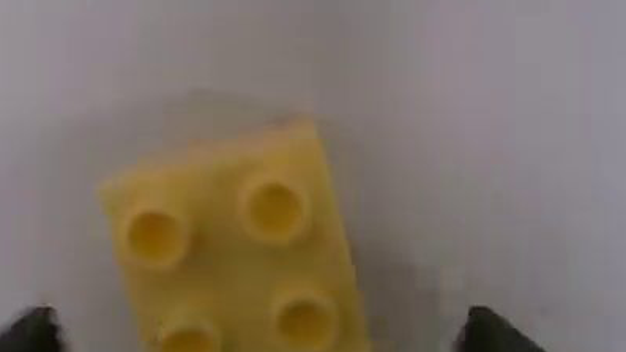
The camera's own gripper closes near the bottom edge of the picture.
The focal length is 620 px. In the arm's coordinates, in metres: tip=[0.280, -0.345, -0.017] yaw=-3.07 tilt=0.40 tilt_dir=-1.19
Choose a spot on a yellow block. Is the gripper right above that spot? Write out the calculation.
Yellow block: at (242, 288)
Spot straight below the gripper: (254, 343)
Offset right in the image ≈ 0.000 m
Offset up in the image ≈ 0.012 m
Image right, in the arm's axes = (cos(yaw), sin(yaw)) = (cos(-3.07), sin(-3.07)) = (-0.997, -0.072)
Image up, in the arm's axes = (-sin(yaw), cos(yaw)) = (0.072, -0.997)
Move = offset right · image right + offset up · image up = 0.000 · (-0.997, -0.072) + 0.012 · (0.072, -0.997) = (0.001, -0.012) m
New position = tip + move = (0.280, -0.345) + (0.001, -0.012) = (0.281, -0.357) m
Length of the move = √(0.001² + (-0.012)²) = 0.012 m
Lined up (within 0.02 m)? 0.012 < 0.02, so yes
